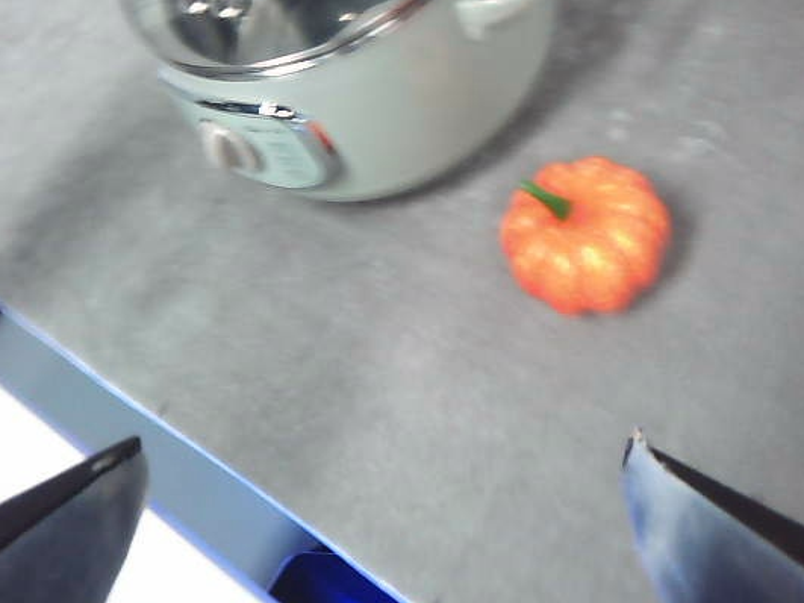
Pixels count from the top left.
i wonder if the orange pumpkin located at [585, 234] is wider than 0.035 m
yes

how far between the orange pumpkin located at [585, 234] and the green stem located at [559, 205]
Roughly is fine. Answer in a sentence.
I'd say 0.02 m.

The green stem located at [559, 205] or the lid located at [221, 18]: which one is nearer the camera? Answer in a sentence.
The green stem is closer to the camera.

